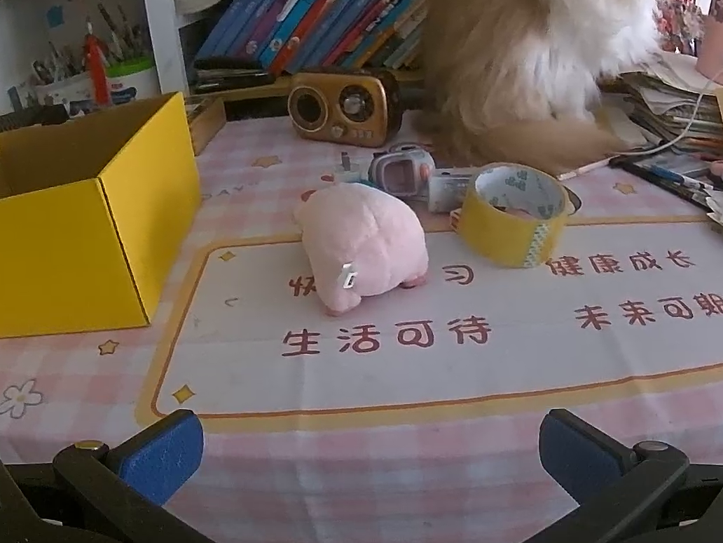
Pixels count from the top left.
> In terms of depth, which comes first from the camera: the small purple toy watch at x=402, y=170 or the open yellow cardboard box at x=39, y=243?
open yellow cardboard box
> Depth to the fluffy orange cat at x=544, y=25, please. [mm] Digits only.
506
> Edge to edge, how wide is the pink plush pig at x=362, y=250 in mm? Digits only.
77
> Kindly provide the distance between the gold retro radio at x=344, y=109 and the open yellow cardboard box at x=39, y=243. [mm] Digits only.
390
